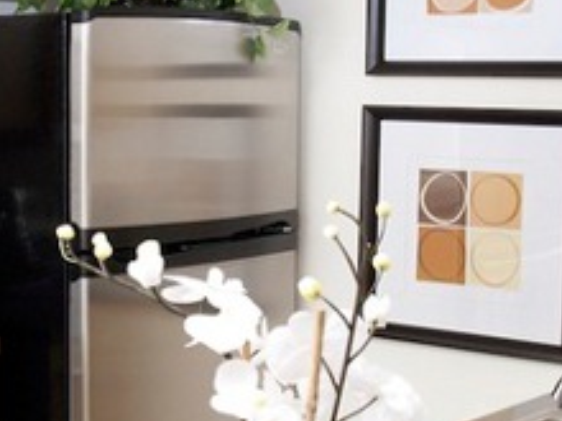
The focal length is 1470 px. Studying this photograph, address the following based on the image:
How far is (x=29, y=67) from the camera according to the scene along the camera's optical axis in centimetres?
332

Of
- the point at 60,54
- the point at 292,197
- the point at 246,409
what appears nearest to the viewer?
the point at 246,409

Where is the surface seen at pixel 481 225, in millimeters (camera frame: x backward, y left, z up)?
(-3633, -485, -39)

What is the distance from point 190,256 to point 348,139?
0.60 meters

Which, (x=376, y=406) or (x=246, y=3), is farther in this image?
(x=246, y=3)

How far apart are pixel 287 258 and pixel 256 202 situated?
0.21 m

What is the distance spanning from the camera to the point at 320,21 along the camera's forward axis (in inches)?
155

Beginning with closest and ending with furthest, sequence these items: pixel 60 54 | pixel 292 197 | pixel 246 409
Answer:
pixel 246 409 < pixel 60 54 < pixel 292 197

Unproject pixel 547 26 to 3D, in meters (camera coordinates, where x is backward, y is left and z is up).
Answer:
(-3.53, -0.62, 0.43)

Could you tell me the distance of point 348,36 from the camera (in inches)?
153

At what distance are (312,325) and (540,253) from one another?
2.57 meters

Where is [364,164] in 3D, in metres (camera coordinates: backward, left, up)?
(-3.81, -0.21, 0.12)

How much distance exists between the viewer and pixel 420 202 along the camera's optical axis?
12.2 ft

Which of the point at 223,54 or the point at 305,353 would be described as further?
the point at 223,54

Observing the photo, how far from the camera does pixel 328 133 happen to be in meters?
3.91

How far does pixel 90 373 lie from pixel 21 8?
934 mm

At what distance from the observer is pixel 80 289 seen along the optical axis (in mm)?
3259

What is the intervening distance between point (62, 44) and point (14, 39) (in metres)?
0.16

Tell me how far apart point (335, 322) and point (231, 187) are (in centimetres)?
256

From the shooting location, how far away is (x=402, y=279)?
3779 millimetres

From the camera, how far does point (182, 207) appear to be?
11.5 ft

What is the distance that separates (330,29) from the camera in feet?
12.8

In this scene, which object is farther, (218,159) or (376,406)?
(218,159)
